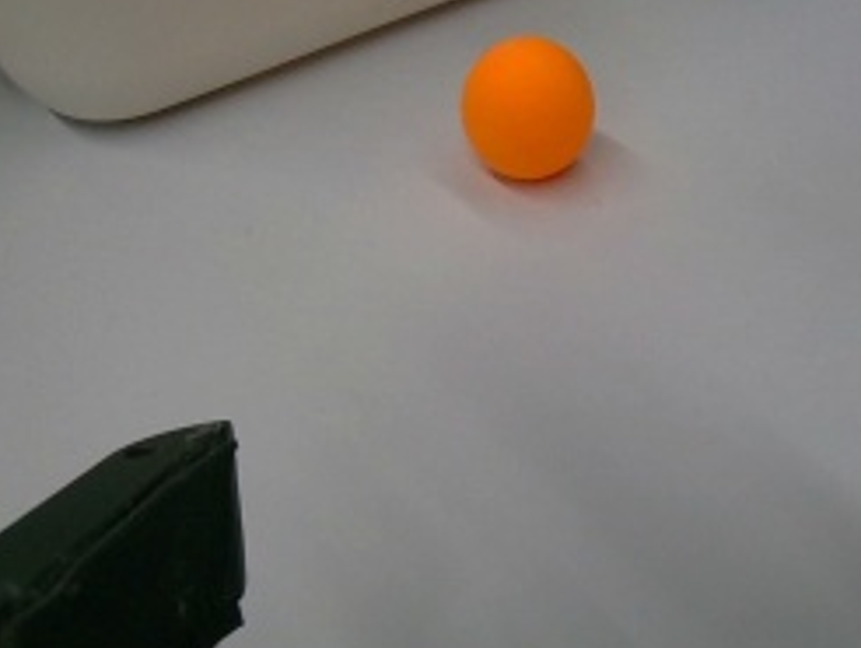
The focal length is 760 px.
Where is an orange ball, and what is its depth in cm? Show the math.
Pixel: (526, 85)
Edges: (528, 36), (528, 180)
Size in pixels = 180 - 36 = 144 px
Physical size ≈ 4.0 cm
Distance = focal length · physical size / size in pixels = 760 · 4.0 / 144 = 21.1 cm
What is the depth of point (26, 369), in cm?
19.2
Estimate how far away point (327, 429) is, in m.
0.18
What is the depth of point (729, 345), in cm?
19.0
